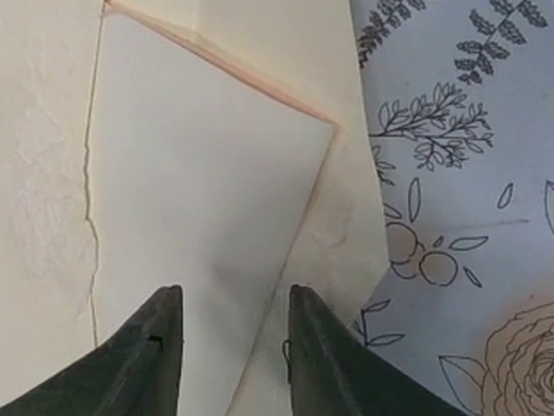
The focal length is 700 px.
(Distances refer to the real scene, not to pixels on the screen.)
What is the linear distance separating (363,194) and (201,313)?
0.174 feet

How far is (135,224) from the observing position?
7.19 inches

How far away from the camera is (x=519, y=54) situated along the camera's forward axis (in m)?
0.141

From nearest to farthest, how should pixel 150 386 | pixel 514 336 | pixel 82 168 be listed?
pixel 150 386 → pixel 514 336 → pixel 82 168

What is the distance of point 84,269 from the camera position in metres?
0.193

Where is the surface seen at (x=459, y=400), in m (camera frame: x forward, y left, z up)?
(0.162, -0.042, -0.044)

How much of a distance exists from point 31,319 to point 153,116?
7.8 centimetres

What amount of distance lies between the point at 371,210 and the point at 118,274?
73 millimetres

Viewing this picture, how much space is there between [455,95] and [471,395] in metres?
0.068

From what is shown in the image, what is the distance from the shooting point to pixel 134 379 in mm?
93

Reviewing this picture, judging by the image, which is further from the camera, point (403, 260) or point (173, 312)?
point (403, 260)

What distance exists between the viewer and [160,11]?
165mm

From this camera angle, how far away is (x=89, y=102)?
0.585 ft

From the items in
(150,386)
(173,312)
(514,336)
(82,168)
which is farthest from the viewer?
(82,168)

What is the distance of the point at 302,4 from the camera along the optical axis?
0.505 feet

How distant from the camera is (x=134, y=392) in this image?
89mm

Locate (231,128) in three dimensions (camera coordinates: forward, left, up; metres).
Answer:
(0.163, 0.011, 0.018)

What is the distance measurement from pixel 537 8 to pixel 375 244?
5.9cm

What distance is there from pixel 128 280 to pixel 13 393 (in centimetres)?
6.4

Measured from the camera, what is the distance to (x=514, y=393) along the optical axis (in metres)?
0.157

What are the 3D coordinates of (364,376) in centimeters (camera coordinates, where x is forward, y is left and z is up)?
(9.8, -1.2, -2.3)

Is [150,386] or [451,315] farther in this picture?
[451,315]

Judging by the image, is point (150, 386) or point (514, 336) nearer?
point (150, 386)
